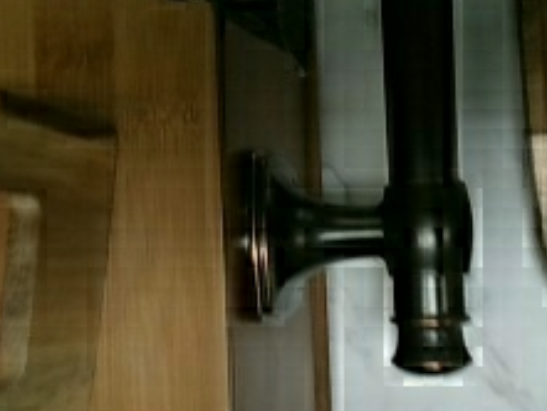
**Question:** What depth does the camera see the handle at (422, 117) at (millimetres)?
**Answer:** 227 millimetres

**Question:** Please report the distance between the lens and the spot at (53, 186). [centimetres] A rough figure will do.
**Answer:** 18 centimetres

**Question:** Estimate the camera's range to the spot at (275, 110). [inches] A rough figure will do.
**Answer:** 10 inches

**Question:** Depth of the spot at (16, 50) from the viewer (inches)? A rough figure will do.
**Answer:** 8 inches

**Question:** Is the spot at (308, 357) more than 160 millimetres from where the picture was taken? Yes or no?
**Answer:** Yes

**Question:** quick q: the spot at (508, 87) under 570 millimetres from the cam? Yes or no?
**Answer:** Yes

